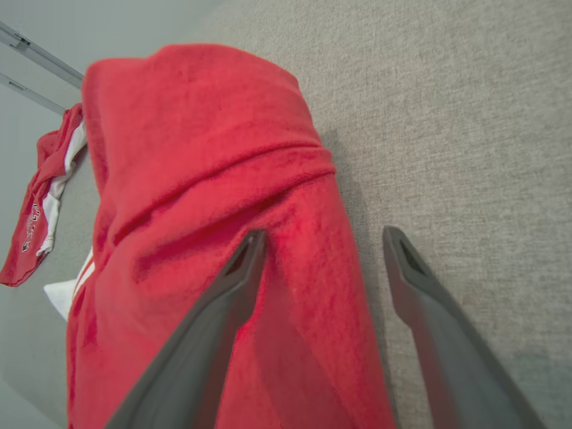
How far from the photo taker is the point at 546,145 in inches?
3.65

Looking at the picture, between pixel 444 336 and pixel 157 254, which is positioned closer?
pixel 444 336

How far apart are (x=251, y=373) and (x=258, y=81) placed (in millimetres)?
101

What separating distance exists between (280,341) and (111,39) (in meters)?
0.981

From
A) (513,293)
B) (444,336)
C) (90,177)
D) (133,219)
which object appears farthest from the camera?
(90,177)

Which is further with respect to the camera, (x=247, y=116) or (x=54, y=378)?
(x=54, y=378)

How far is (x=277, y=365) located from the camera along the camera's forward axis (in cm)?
9.8

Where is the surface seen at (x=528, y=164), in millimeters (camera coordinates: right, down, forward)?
(85, -18, 95)

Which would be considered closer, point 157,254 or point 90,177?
point 157,254

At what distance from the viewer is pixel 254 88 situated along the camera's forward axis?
10.5cm

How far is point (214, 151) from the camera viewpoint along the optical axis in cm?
10.0

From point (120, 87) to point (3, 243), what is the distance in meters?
0.904

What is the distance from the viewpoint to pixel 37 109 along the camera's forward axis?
85.9cm

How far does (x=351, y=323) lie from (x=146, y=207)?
0.081m

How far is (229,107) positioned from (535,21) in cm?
12.8

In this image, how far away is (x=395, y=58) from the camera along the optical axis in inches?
5.61

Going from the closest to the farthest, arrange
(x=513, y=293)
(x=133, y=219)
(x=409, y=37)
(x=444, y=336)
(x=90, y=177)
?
(x=444, y=336)
(x=513, y=293)
(x=133, y=219)
(x=409, y=37)
(x=90, y=177)

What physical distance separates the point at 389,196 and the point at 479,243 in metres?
0.039

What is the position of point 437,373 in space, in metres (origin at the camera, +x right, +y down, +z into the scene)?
(0.034, 0.036, 0.063)

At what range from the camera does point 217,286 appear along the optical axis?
0.083 m

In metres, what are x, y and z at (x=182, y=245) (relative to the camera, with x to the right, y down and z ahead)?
(-0.036, 0.011, 0.106)

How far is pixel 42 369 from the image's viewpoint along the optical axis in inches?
12.08

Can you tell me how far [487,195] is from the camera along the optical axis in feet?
0.328
